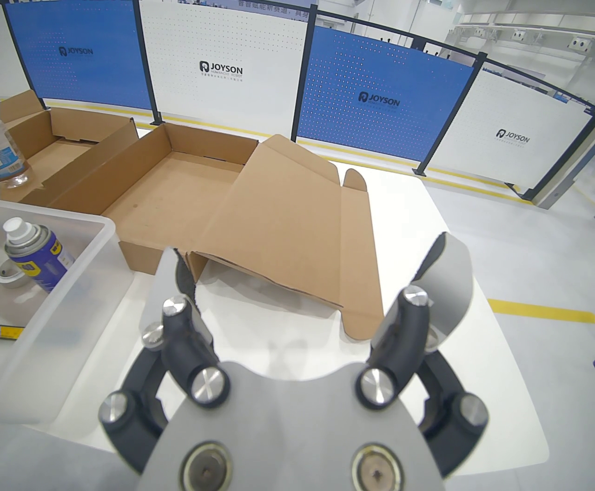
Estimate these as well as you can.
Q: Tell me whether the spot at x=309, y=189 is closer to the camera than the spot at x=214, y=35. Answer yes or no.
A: yes
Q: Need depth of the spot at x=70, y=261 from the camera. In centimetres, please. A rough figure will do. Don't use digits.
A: twenty-four centimetres
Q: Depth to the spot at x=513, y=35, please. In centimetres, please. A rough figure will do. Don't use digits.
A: one hundred seventy-seven centimetres
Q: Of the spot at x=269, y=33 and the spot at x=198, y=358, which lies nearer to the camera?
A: the spot at x=198, y=358
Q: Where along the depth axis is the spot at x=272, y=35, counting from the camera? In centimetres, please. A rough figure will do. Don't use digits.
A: one hundred seventy-eight centimetres
